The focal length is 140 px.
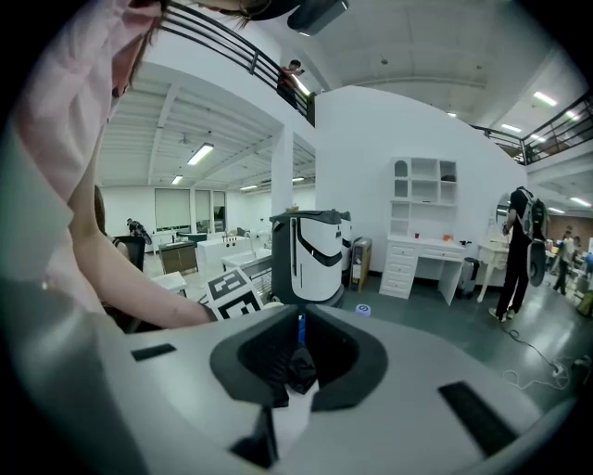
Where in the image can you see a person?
(519,250)

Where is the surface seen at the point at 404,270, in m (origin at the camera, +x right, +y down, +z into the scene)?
(1.283, 0.421, 1.462)

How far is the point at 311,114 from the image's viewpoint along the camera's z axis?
2.42 meters

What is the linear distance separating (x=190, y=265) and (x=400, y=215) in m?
4.24

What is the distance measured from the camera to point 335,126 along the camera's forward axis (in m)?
2.22

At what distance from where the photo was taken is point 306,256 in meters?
1.24

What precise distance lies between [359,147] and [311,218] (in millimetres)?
1854

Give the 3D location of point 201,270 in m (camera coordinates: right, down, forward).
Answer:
(-2.383, 0.836, 2.961)

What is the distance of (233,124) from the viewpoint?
190.7 cm

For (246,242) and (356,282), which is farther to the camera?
(246,242)

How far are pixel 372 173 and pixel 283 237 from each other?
1812mm

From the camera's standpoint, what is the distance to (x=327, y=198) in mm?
2523

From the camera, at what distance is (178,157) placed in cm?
258.2

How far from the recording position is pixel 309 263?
123.0 centimetres

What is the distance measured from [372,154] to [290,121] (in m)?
1.41

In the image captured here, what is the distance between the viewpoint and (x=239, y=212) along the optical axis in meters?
6.01

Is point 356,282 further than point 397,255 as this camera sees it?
Yes

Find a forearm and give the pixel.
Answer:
[140, 299]

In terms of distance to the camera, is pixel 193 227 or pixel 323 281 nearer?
pixel 323 281

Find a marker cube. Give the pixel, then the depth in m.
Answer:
(233, 295), 0.175 m

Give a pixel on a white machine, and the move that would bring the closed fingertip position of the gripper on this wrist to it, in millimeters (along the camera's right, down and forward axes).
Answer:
(315, 256), offset (146, 126, 1105)
